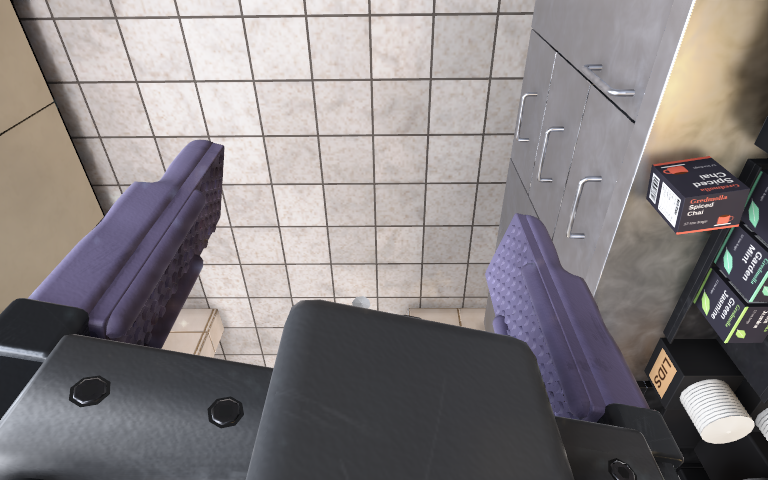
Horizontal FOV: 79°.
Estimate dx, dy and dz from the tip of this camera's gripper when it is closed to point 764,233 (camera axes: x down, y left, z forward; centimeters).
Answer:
(-0.2, -59.6, 56.9)

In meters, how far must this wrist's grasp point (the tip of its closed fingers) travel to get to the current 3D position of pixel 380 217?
1.756

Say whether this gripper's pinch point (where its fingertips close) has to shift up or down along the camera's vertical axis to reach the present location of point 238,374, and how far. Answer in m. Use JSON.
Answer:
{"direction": "down", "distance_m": 0.029}

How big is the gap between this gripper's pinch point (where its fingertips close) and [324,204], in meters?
1.742

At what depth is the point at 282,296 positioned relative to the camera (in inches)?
85.65

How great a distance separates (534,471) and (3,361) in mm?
79

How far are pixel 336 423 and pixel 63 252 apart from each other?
1.866 metres

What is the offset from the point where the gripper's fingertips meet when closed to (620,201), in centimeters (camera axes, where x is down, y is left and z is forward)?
(-5.8, -41.5, 65.2)

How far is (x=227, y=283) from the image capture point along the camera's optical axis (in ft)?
6.992

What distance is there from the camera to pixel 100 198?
1871mm

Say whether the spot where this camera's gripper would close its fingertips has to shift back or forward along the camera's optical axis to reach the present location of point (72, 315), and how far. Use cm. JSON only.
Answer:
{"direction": "back", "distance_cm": 7.8}

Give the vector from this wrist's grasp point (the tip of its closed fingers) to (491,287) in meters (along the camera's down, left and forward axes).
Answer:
(0.025, -0.043, 0.005)

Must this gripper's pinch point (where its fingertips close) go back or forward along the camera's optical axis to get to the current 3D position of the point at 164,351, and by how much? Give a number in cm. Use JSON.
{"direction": "back", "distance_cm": 8.8}

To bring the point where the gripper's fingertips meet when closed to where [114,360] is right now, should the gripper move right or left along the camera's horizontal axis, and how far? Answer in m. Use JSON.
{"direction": "left", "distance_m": 0.033}

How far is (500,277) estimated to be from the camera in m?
0.157

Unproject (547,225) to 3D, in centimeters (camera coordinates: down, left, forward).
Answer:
(-3.9, -43.5, 124.8)

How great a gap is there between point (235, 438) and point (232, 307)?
90.04 inches

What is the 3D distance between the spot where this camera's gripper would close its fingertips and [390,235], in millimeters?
1807

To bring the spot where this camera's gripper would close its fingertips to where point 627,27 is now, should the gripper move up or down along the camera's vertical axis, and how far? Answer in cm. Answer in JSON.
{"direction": "up", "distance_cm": 36.5}

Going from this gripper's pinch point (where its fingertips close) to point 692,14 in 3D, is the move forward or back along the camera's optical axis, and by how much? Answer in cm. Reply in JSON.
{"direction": "forward", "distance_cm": 46.5}
